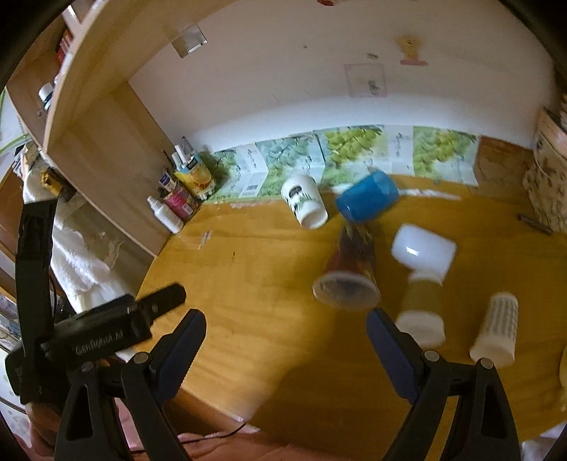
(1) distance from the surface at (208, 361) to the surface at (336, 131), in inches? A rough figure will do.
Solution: 20
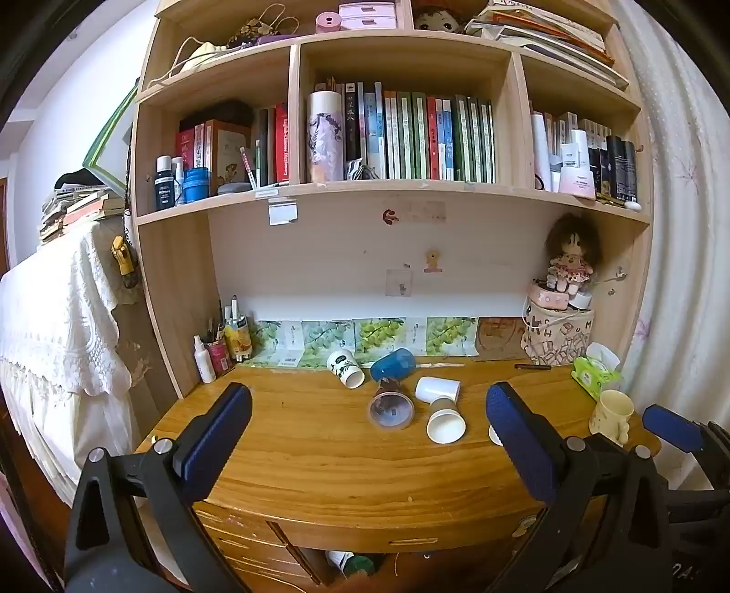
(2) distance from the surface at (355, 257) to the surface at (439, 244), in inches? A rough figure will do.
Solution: 9
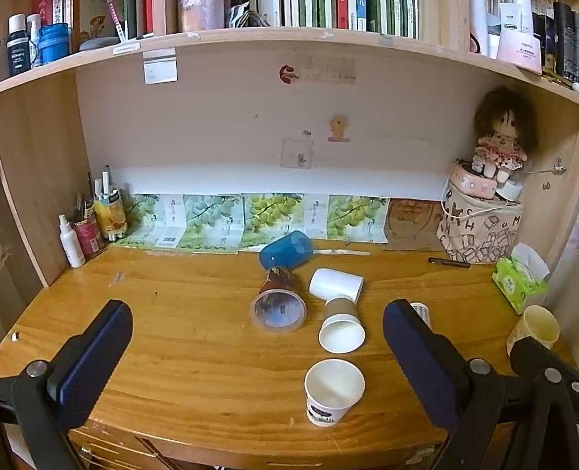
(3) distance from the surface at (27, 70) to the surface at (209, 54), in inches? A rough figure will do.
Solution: 15
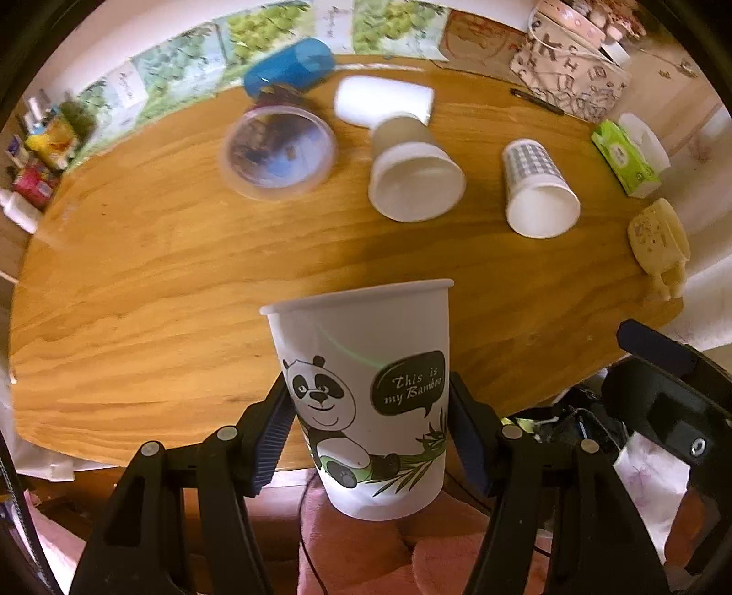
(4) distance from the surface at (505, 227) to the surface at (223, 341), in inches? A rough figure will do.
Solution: 10
